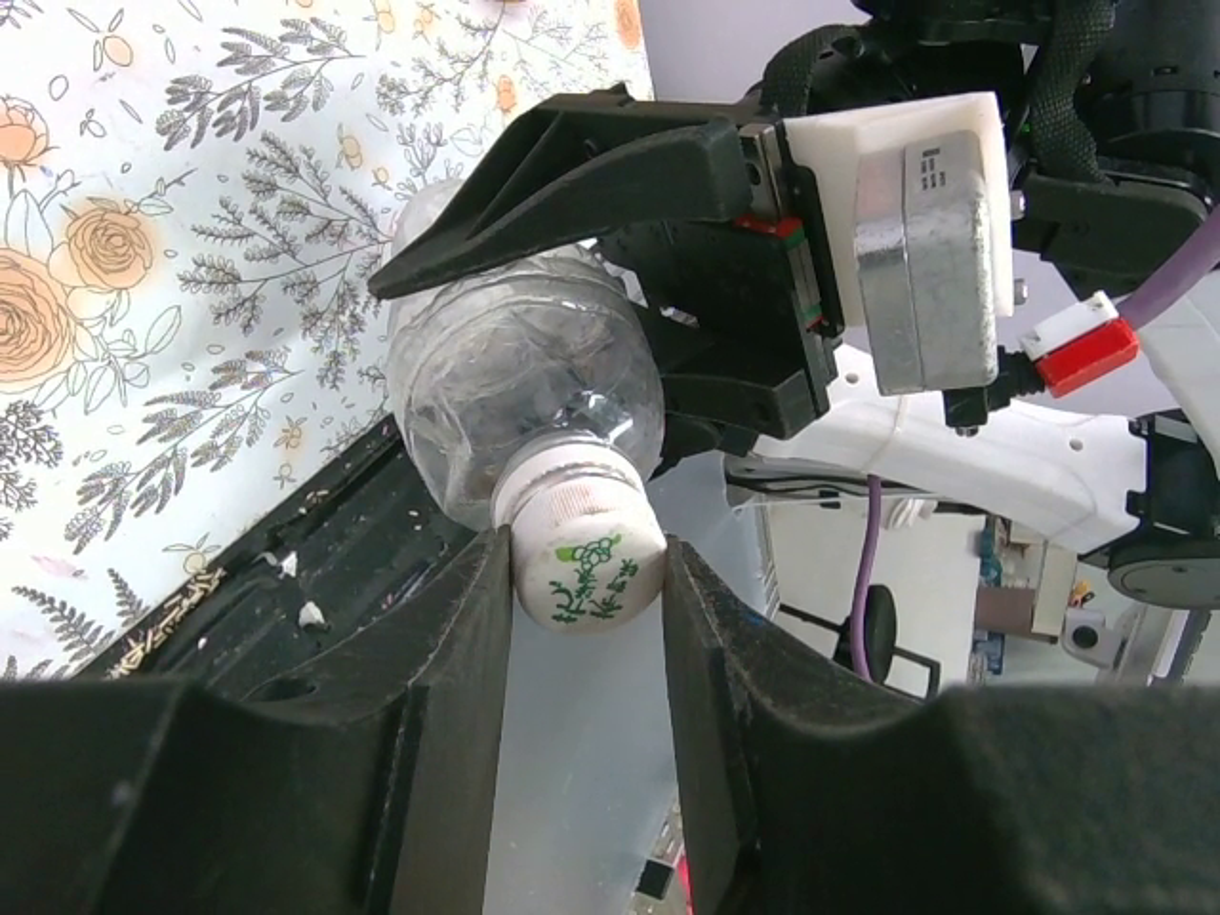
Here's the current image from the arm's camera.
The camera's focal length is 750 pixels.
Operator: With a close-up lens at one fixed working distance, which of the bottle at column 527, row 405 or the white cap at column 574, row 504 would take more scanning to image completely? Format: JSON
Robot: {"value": "the bottle"}
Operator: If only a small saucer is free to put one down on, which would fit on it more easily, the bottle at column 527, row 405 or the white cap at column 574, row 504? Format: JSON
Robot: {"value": "the white cap"}
